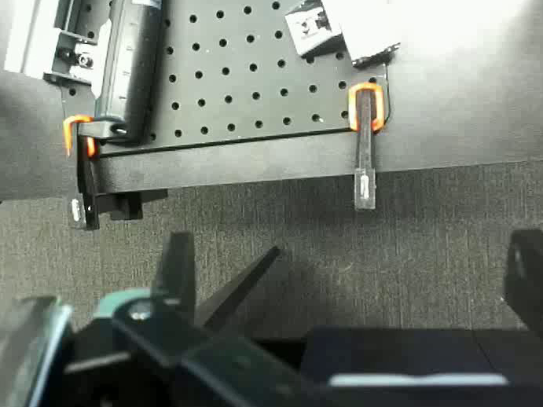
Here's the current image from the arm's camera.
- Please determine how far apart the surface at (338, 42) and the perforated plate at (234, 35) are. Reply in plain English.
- The surface at (338, 42) and the perforated plate at (234, 35) are 3.6 in apart.
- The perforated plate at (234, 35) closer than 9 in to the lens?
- nope
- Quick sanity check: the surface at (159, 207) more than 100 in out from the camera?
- nope
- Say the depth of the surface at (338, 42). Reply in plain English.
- The camera is separated from the surface at (338, 42) by 19.2 in.
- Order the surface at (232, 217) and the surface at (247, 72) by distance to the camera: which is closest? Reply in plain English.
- Of the surface at (232, 217) and the surface at (247, 72), the lower depth value goes to the surface at (247, 72).
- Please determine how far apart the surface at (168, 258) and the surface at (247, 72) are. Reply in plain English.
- Measured in 3D, the distance from the surface at (168, 258) to the surface at (247, 72) is 15.3 in.
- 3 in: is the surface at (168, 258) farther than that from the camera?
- yep
